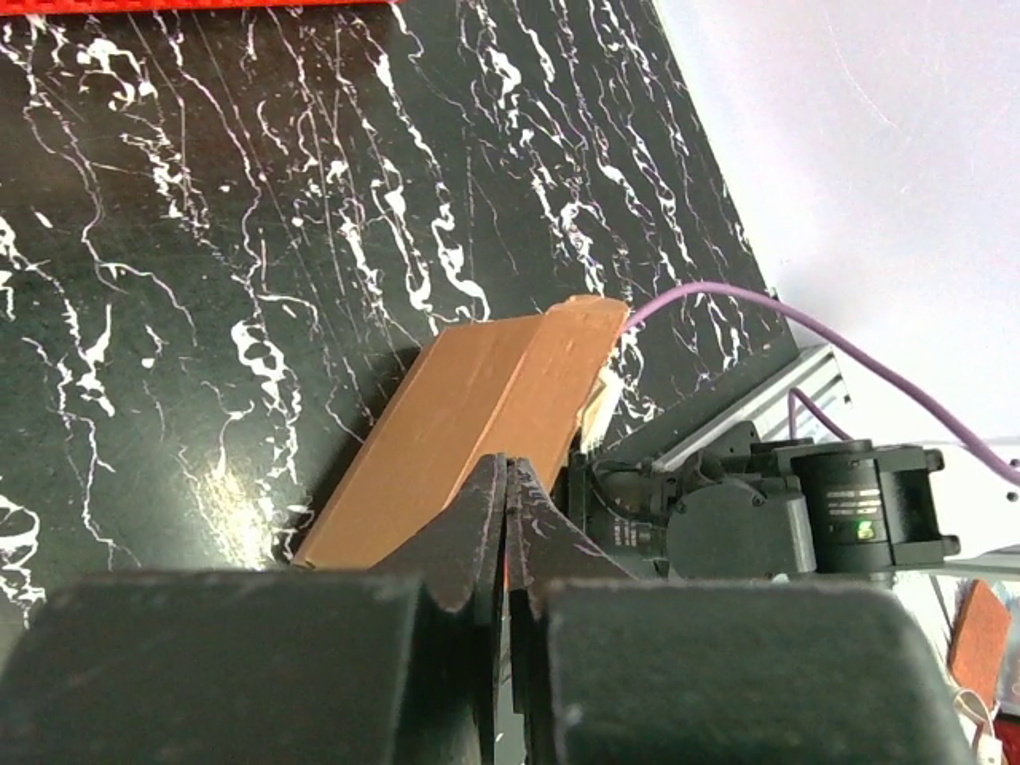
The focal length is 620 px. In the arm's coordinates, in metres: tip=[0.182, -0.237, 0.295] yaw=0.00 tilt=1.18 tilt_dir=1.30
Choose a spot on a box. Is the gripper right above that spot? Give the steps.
Box: at (498, 386)
Where the gripper would land: (250, 507)
Offset right in the image: about 0.112 m
Offset up in the image: about 0.072 m
Image right, in the arm's axes = (cos(yaw), sin(yaw)) = (cos(0.00), sin(0.00)) = (1.000, 0.000)
Image up, in the arm's axes = (-sin(yaw), cos(yaw)) = (0.000, 1.000)
Move = offset right * image right + offset up * image up = 0.112 * (1.000, 0.000) + 0.072 * (0.000, 1.000) = (0.112, 0.072) m
Goal = tip + move = (0.182, -0.237) + (0.112, 0.072) = (0.294, -0.165) m
Distance to move = sqrt(0.112^2 + 0.072^2) = 0.133 m
Lined up (within 0.02 m)? 0.133 >= 0.02, so no
